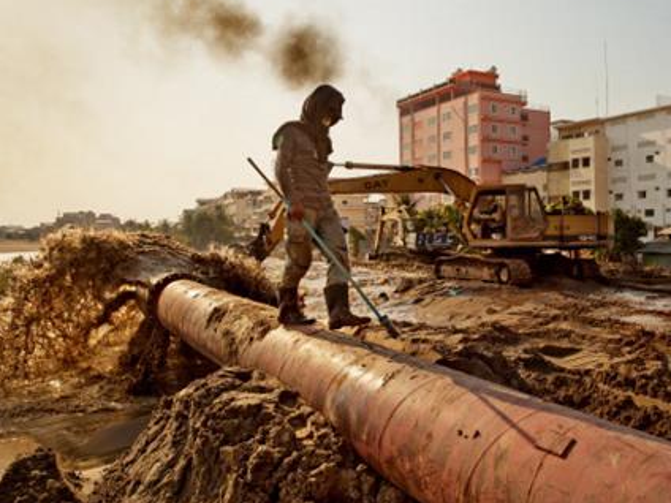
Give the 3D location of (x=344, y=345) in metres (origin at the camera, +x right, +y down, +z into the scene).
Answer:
(0.06, 0.56, 3.67)

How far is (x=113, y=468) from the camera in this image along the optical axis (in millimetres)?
4023

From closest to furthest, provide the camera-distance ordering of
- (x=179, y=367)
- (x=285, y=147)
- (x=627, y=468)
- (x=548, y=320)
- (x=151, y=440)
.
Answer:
(x=627, y=468) → (x=151, y=440) → (x=285, y=147) → (x=179, y=367) → (x=548, y=320)

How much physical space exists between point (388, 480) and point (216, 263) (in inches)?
241

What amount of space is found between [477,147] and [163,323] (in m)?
50.9

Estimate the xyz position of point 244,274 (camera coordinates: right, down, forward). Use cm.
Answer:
(-126, 31, 865)

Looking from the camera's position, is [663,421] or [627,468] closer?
[627,468]

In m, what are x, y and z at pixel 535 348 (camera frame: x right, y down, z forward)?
(2.72, 1.32, 8.17)

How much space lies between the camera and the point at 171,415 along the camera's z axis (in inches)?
154

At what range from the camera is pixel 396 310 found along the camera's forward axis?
13135mm

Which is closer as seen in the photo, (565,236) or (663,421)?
(663,421)

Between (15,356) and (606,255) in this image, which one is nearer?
(15,356)

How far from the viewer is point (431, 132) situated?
2405 inches

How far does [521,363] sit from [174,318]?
12.8 ft

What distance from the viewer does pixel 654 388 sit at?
19.9ft

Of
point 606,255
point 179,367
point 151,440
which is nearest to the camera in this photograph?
point 151,440

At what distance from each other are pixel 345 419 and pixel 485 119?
54.5m

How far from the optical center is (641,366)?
7.01 m

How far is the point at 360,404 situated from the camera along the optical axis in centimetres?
300

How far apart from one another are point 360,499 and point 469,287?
12635mm

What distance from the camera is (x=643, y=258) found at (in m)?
21.9

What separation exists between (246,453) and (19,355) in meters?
6.11

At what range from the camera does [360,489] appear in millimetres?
2801
